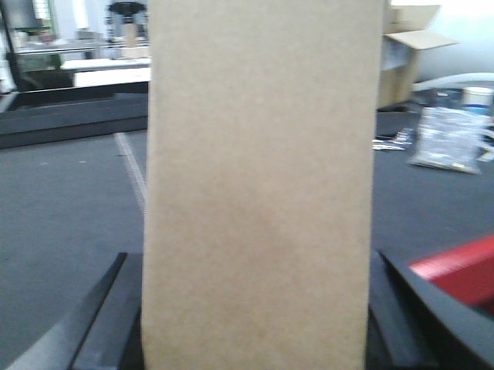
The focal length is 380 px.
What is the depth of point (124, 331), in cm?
7.7
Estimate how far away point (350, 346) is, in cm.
8.2
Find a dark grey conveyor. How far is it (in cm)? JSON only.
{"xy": [69, 207], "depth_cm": 70.0}
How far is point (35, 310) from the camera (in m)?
0.463
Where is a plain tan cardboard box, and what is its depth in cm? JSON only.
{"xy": [263, 185], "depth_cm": 8.0}
